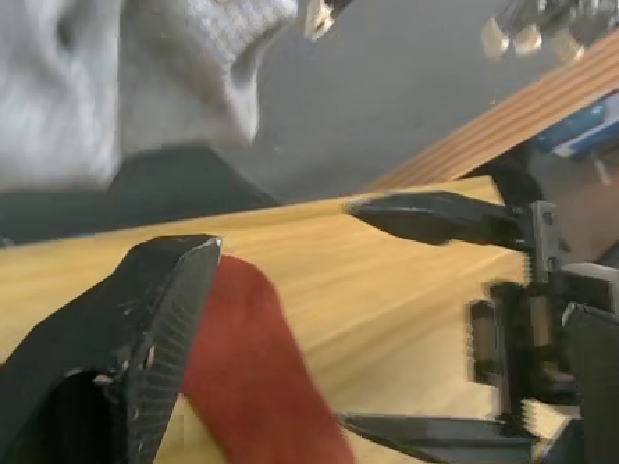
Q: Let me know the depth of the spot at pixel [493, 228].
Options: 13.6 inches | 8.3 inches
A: 8.3 inches
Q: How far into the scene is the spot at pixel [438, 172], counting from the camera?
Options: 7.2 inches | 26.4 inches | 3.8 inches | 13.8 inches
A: 26.4 inches
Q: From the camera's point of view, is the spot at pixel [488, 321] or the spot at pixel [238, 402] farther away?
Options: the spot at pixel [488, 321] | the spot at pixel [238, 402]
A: the spot at pixel [238, 402]
